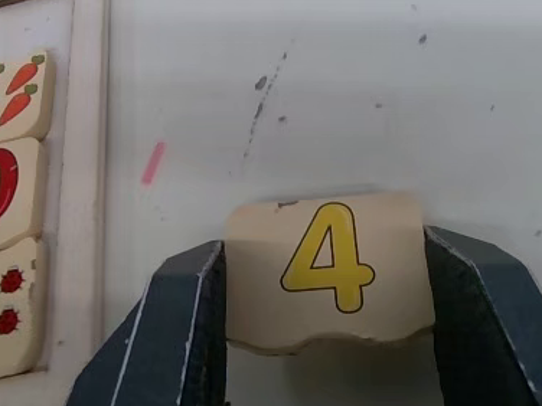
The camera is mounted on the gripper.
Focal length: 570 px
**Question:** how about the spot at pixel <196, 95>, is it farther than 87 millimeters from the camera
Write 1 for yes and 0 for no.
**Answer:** 1

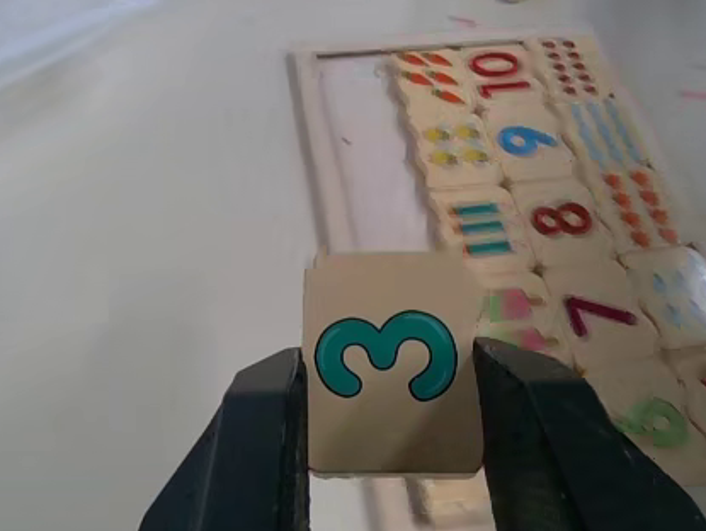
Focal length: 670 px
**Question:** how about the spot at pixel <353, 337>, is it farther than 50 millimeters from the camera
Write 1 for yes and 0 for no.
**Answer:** 1

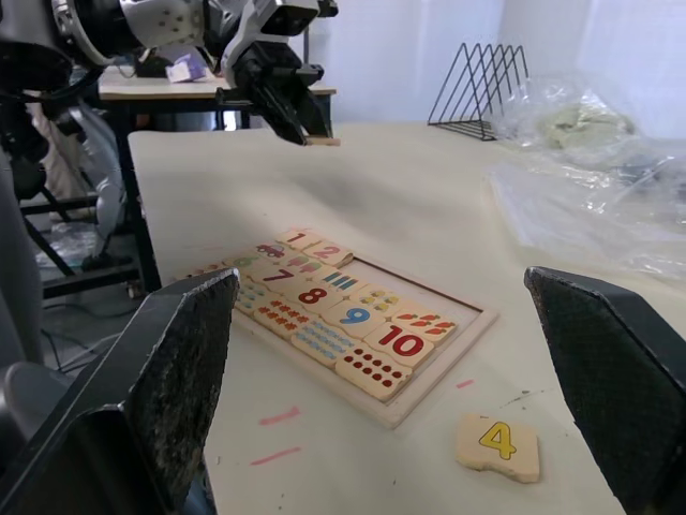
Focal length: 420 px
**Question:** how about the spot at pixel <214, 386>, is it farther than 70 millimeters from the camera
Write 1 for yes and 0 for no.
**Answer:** 1

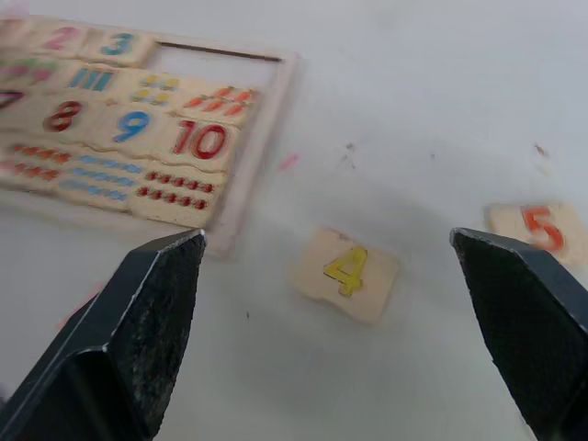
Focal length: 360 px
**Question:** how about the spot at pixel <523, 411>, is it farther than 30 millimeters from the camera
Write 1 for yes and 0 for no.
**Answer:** 1

